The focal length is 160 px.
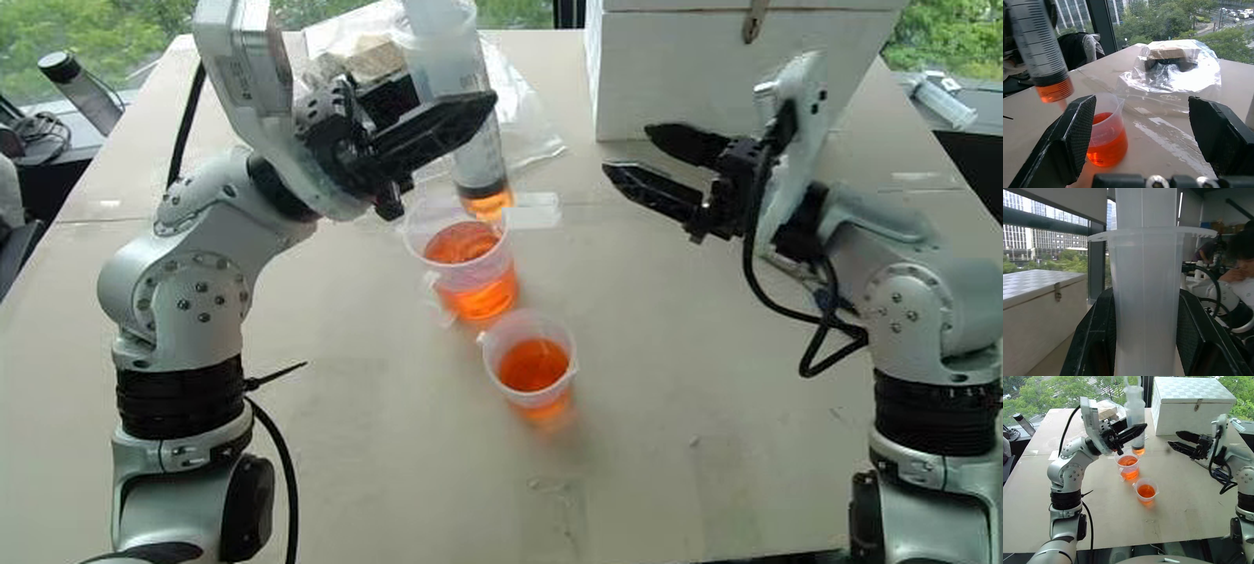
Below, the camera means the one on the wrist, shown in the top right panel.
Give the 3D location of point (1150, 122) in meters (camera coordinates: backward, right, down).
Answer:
(-0.336, 0.048, 0.061)

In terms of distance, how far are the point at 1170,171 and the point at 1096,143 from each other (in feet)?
0.402

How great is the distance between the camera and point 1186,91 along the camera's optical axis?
35.4 cm

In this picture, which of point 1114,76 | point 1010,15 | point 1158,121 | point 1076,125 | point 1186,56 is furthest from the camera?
point 1114,76

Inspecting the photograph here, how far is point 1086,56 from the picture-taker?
948 millimetres

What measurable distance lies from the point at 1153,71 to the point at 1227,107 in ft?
1.223

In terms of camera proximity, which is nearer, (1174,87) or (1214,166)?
(1214,166)

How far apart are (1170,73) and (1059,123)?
1.225 feet

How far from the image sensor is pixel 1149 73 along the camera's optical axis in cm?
44.7

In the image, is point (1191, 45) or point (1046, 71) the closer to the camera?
point (1046, 71)

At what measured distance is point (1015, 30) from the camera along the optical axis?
0.583ft

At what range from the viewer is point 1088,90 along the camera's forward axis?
0.508 m

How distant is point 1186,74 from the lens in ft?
1.234

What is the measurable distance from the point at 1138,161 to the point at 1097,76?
0.390 m

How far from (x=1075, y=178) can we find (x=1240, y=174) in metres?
0.068

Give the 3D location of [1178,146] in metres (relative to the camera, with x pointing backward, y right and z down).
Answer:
(-0.275, 0.087, 0.092)

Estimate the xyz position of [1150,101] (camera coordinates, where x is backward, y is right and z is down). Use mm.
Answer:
(-389, 55, 19)

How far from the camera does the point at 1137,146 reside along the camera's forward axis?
0.949 ft

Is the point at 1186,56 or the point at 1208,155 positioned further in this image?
the point at 1186,56

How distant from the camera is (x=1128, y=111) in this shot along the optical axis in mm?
379

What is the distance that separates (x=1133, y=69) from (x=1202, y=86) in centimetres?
20.8

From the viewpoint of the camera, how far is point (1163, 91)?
0.383 metres

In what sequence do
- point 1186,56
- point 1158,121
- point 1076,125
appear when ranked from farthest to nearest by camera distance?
point 1186,56 > point 1158,121 > point 1076,125
